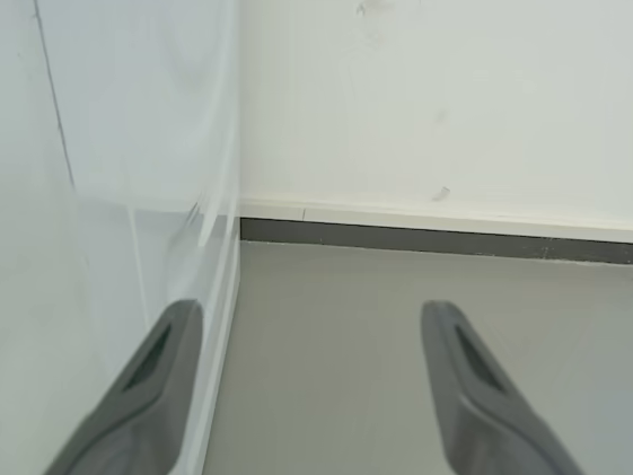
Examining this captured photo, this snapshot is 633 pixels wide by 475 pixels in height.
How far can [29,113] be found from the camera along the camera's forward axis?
0.592ft

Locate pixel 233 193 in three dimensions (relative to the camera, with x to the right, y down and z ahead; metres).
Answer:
(-0.107, -0.056, 0.714)

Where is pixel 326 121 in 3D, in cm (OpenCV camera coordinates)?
(1.4, -17.0, 83.2)

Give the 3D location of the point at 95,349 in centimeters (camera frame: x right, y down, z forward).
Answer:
(-9.8, 4.9, 24.0)

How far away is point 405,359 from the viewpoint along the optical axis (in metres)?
0.724

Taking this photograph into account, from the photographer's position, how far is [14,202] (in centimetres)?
19.8

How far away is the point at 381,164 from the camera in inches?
33.92

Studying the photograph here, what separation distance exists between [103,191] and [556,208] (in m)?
0.809

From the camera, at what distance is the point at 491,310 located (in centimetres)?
82.0

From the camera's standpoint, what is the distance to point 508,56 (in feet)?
2.547

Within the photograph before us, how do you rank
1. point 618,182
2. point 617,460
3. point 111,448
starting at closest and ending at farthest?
point 111,448
point 617,460
point 618,182

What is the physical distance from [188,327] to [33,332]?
168 millimetres

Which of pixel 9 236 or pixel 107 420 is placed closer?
pixel 107 420

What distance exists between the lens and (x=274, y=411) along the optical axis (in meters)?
0.643

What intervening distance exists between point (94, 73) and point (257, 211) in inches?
27.04

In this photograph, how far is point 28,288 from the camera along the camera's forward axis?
0.220 m

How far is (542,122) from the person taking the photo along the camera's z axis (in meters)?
0.819

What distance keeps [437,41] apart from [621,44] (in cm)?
24.6

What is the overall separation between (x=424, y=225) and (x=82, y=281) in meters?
0.721

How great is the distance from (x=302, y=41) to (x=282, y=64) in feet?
0.138

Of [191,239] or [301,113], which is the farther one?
[301,113]

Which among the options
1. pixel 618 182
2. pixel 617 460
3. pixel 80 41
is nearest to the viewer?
pixel 80 41

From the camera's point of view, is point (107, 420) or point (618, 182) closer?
point (107, 420)
